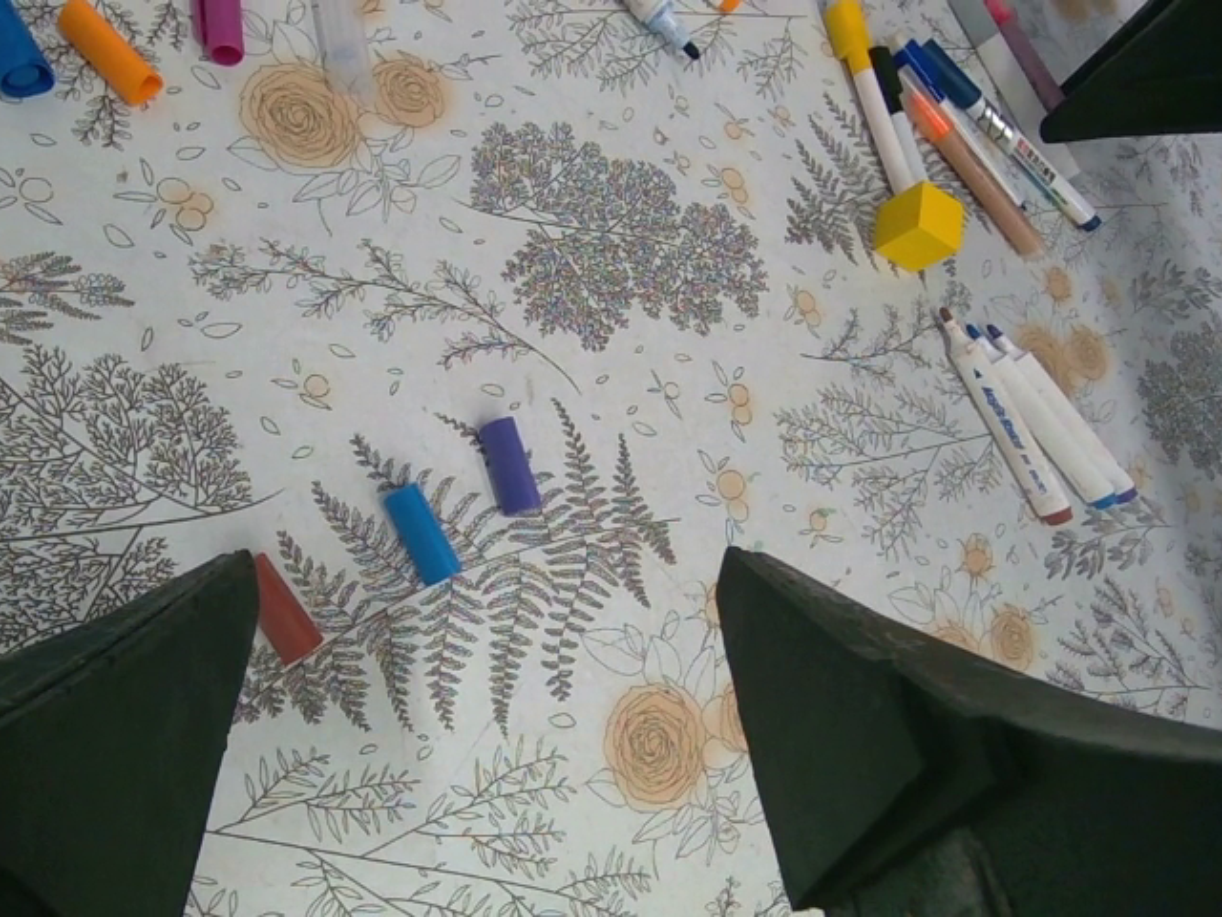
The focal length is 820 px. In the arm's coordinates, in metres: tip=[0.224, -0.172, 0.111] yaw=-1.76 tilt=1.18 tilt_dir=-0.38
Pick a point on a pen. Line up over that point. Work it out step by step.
Pen: at (951, 81)
Going straight down, the gripper lands at: (346, 616)
Gap right in the picture ≈ 0.285 m
Gap up in the picture ≈ 0.270 m
Picture right, in the arm's axes = (cos(yaw), sin(yaw)) = (cos(-1.76), sin(-1.76)) = (-0.188, -0.982)
Picture up, in the arm's axes = (-sin(yaw), cos(yaw)) = (0.982, -0.188)
Move = gap right × picture right + gap up × picture up = 0.285 × (-0.188, -0.982) + 0.270 × (0.982, -0.188) = (0.212, -0.331) m
New position = tip + move = (0.224, -0.172) + (0.212, -0.331) = (0.436, -0.503) m
Distance to move = √(0.212² + (-0.331)²) = 0.393 m
Lined up to begin with (within 0.02 m)? 0.393 ≥ 0.02, so no
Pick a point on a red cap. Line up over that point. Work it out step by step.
Red cap: at (289, 629)
Going straight down, the gripper lands at: (346, 616)
Gap right in the picture ≈ -0.017 m
Gap up in the picture ≈ -0.004 m
Picture right, in the arm's axes = (cos(yaw), sin(yaw)) = (cos(-1.76), sin(-1.76)) = (-0.188, -0.982)
Picture up, in the arm's axes = (-sin(yaw), cos(yaw)) = (0.982, -0.188)
Move = gap right × picture right + gap up × picture up = -0.017 × (-0.188, -0.982) + (-0.004) × (0.982, -0.188) = (-0.001, 0.017) m
New position = tip + move = (0.224, -0.172) + (-0.001, 0.017) = (0.223, -0.155) m
Distance to move = √((-0.001)² + 0.017²) = 0.017 m
Lined up to begin with (within 0.02 m)? 0.017 < 0.02, so yes
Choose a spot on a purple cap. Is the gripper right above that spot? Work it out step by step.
Purple cap: at (503, 444)
Going straight down, the gripper lands at: (346, 616)
Gap right in the picture ≈ 0.046 m
Gap up in the picture ≈ 0.057 m
Picture right, in the arm's axes = (cos(yaw), sin(yaw)) = (cos(-1.76), sin(-1.76)) = (-0.188, -0.982)
Picture up, in the arm's axes = (-sin(yaw), cos(yaw)) = (0.982, -0.188)
Move = gap right × picture right + gap up × picture up = 0.046 × (-0.188, -0.982) + 0.057 × (0.982, -0.188) = (0.047, -0.056) m
New position = tip + move = (0.224, -0.172) + (0.047, -0.056) = (0.271, -0.228) m
Distance to move = √(0.047² + (-0.056)²) = 0.073 m
Lined up (within 0.02 m)? 0.073 ≥ 0.02, so no
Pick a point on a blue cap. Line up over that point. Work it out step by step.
Blue cap: at (407, 507)
Going straight down, the gripper lands at: (346, 616)
Gap right in the picture ≈ 0.015 m
Gap up in the picture ≈ 0.032 m
Picture right, in the arm's axes = (cos(yaw), sin(yaw)) = (cos(-1.76), sin(-1.76)) = (-0.188, -0.982)
Picture up, in the arm's axes = (-sin(yaw), cos(yaw)) = (0.982, -0.188)
Move = gap right × picture right + gap up × picture up = 0.015 × (-0.188, -0.982) + 0.032 × (0.982, -0.188) = (0.029, -0.021) m
New position = tip + move = (0.224, -0.172) + (0.029, -0.021) = (0.253, -0.193) m
Distance to move = √(0.029² + (-0.021)²) = 0.036 m
Lined up to begin with (within 0.02 m)? 0.036 ≥ 0.02, so no
